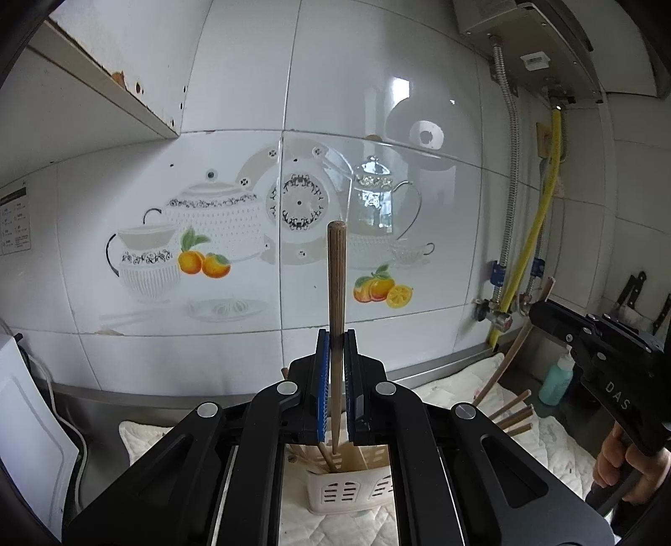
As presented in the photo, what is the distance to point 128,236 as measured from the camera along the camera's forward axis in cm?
23.4

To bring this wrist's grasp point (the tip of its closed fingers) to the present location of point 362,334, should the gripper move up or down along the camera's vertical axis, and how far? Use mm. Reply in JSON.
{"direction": "down", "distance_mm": 60}

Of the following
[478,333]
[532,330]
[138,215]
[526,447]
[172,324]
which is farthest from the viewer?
[532,330]

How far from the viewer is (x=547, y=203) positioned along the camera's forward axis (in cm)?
34.9

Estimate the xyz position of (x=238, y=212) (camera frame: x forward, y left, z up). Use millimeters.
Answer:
(277, 114, 68)

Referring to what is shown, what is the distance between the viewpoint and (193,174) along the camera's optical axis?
246 mm

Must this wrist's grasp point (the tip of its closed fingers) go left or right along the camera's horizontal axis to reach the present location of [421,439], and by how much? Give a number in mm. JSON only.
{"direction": "right", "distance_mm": 22}

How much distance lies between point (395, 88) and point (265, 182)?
0.23 metres

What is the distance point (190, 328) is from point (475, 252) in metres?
0.47

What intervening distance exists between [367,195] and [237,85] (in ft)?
0.72

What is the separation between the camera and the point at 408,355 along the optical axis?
1.413 feet

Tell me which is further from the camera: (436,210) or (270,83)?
(436,210)

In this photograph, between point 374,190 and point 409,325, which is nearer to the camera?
point 374,190

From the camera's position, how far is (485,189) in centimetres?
39.0

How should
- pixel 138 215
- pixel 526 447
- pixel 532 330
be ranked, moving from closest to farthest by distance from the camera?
pixel 138 215, pixel 526 447, pixel 532 330

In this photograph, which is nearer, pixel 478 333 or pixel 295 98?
pixel 295 98

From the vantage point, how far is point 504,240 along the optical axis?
1.279 feet

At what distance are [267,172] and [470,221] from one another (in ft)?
1.08

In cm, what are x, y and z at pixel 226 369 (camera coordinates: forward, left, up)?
(32.5, 15.9, -13.9)

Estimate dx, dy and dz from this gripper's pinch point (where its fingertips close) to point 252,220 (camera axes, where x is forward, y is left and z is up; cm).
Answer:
(15.5, 9.9, 9.4)

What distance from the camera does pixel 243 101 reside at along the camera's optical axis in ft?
0.79

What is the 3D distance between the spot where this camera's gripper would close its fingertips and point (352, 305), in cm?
23.2

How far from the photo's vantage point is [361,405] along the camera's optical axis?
2.82 inches

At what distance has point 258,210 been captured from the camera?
28.4 cm

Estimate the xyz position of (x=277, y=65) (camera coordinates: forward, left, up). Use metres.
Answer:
(0.236, 0.074, 0.252)

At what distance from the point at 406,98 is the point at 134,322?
1.596 ft

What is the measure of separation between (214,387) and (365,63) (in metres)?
0.51
